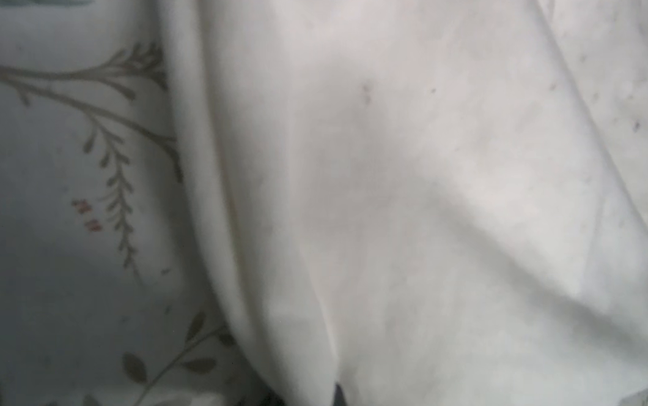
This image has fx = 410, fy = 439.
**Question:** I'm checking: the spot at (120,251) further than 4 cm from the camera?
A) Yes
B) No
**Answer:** A

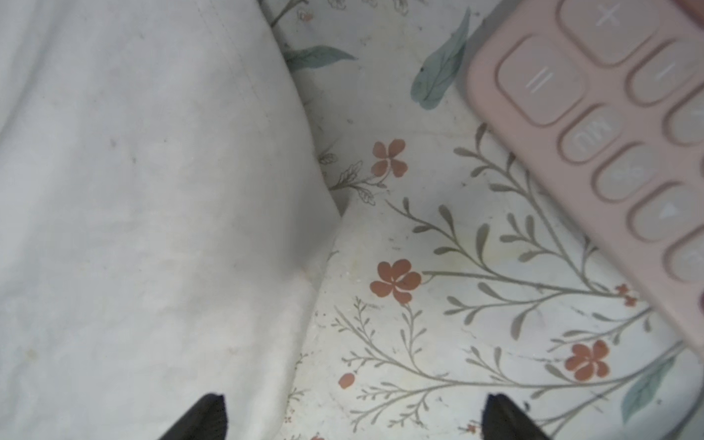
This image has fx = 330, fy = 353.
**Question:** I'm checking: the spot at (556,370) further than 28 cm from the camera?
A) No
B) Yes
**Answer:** A

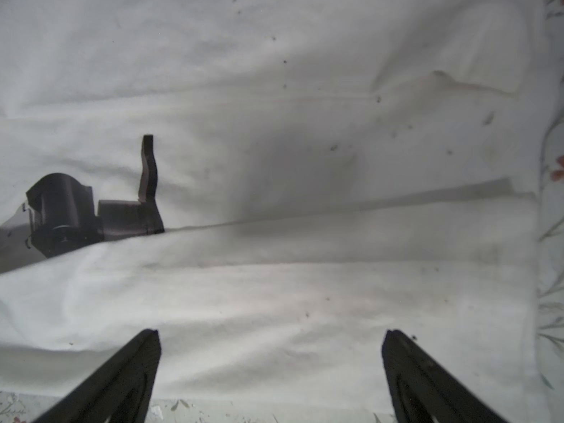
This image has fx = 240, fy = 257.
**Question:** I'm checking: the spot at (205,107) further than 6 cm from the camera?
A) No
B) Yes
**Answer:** B

